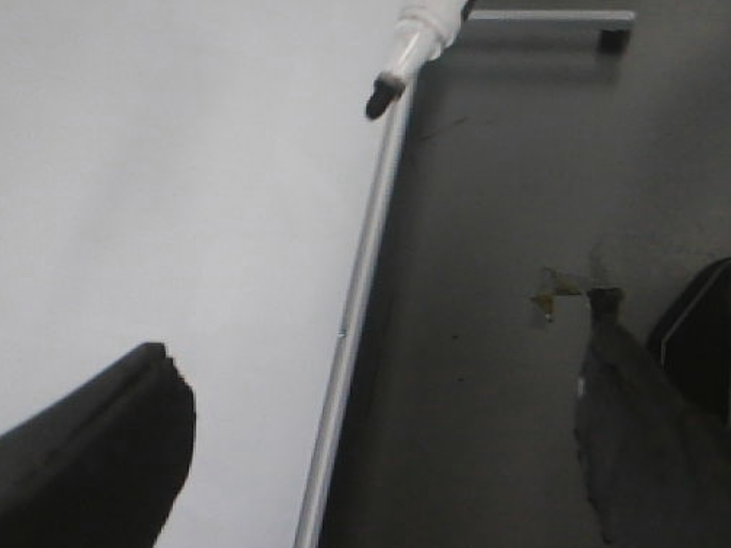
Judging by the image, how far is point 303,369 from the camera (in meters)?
0.45

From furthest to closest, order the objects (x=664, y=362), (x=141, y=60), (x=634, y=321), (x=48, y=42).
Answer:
(x=634, y=321) > (x=664, y=362) > (x=141, y=60) > (x=48, y=42)

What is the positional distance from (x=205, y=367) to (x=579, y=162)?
919mm

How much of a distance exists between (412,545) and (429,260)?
0.44 metres

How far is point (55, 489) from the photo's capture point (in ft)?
0.26

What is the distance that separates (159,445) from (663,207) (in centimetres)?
113.4

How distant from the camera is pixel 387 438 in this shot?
1.15 m

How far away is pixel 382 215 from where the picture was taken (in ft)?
1.62

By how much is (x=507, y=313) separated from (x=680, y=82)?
0.48m

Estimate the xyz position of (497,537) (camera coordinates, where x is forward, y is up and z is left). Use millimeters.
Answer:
(1071, -385, -195)

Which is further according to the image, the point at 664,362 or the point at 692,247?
the point at 692,247

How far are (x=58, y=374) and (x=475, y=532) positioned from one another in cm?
85.9

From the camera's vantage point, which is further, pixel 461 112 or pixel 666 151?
pixel 461 112

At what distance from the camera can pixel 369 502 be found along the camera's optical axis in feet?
3.73

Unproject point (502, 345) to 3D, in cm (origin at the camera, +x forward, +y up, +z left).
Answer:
(113.6, -11.3, -21.7)

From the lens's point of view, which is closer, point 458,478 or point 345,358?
point 345,358

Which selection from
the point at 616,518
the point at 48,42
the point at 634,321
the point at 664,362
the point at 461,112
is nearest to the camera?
the point at 616,518

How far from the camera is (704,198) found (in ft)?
3.60

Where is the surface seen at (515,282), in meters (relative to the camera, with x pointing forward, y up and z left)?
(1.154, -0.014, -0.243)

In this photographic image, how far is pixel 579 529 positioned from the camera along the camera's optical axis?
104.0 cm

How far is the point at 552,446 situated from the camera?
1.08m

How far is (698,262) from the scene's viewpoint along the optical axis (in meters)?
1.08

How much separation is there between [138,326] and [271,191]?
113 mm
